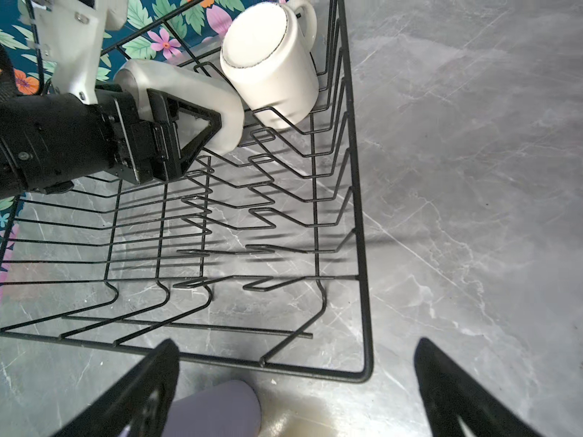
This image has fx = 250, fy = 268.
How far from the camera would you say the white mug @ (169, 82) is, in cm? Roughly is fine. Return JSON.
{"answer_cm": 20}
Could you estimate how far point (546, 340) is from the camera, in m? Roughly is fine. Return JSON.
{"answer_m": 0.19}
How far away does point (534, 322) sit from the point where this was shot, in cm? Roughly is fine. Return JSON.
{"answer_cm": 19}
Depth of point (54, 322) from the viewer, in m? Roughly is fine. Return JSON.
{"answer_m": 0.43}
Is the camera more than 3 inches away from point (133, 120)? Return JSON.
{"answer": true}
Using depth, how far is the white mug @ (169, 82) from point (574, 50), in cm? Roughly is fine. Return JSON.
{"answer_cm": 36}
